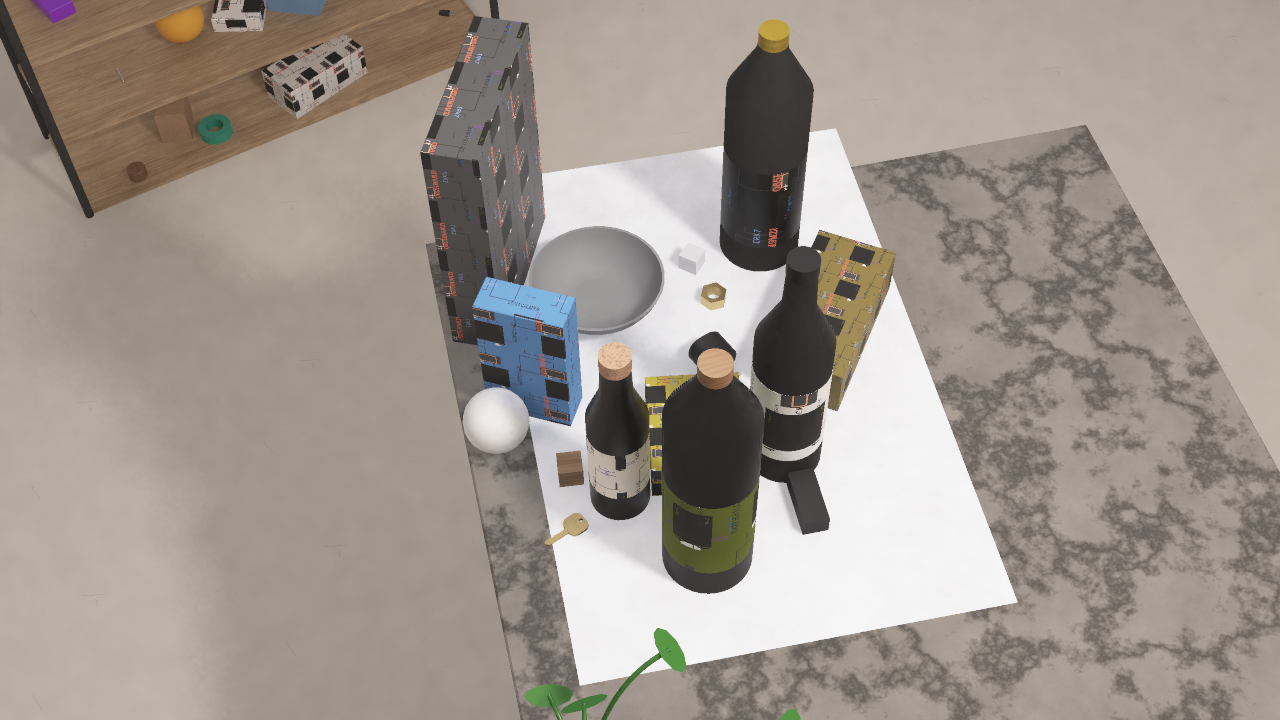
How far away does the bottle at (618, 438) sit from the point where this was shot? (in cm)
147 cm
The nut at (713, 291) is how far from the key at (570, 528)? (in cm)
33 cm
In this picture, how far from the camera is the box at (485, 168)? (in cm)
151 cm
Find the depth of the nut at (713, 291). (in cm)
175 cm
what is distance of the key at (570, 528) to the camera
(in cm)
157 cm
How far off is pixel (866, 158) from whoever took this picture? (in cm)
287 cm
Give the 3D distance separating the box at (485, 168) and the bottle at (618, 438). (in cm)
28 cm
